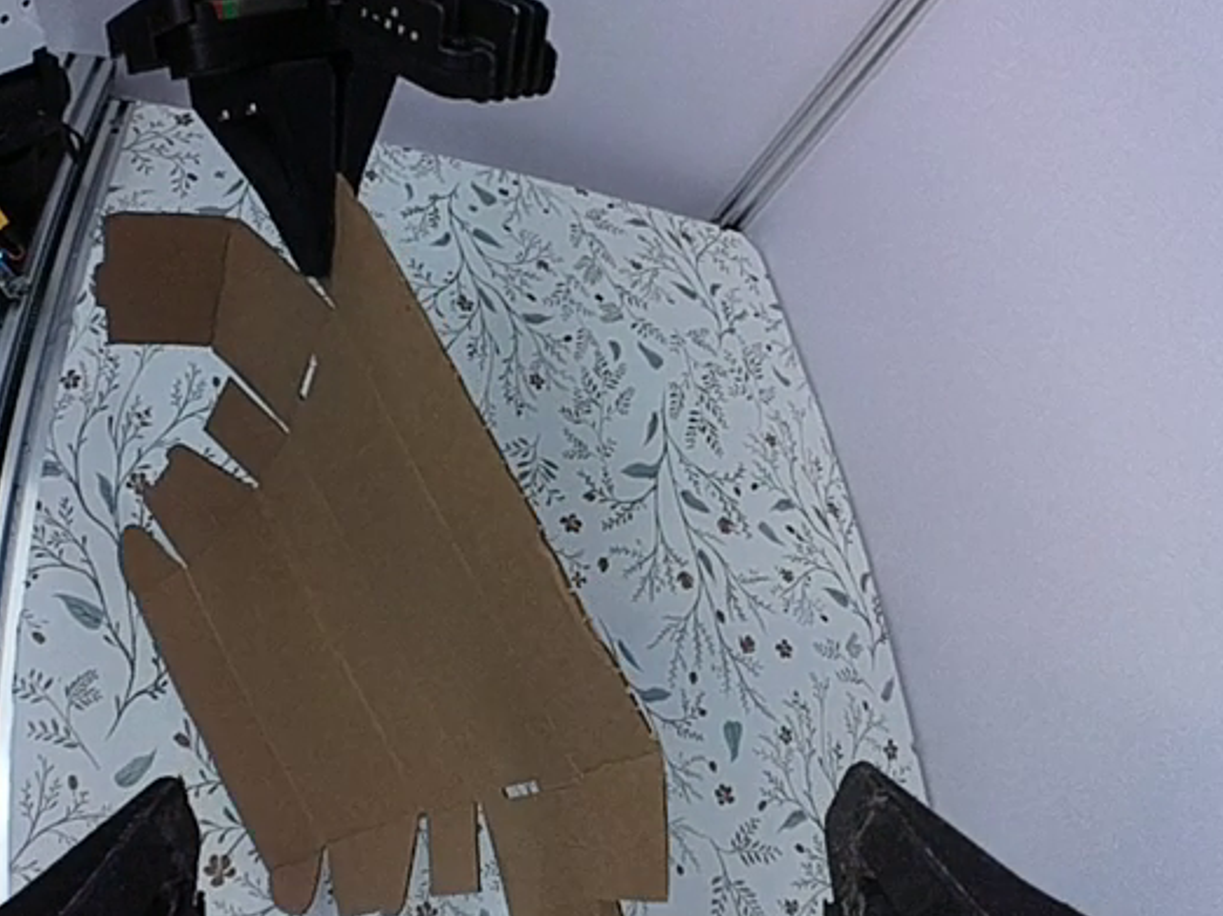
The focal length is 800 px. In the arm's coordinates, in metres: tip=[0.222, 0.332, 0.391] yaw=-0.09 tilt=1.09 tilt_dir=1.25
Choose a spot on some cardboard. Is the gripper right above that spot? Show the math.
Cardboard: at (387, 661)
Going straight down, the gripper lands at: (244, 870)
Error right in the image: about 0.030 m
Error up in the image: about 0.078 m
Image right, in the arm's axes = (cos(yaw), sin(yaw)) = (cos(-0.09), sin(-0.09)) = (0.996, -0.090)
Image up, in the arm's axes = (-sin(yaw), cos(yaw)) = (0.090, 0.996)
Move = error right * image right + error up * image up = 0.030 * (0.996, -0.090) + 0.078 * (0.090, 0.996) = (0.037, 0.075) m
Goal = tip + move = (0.222, 0.332) + (0.037, 0.075) = (0.259, 0.407) m
Distance to move = sqrt(0.037^2 + 0.075^2) = 0.084 m
Lined up (within 0.02 m)? 0.084 >= 0.02, so no
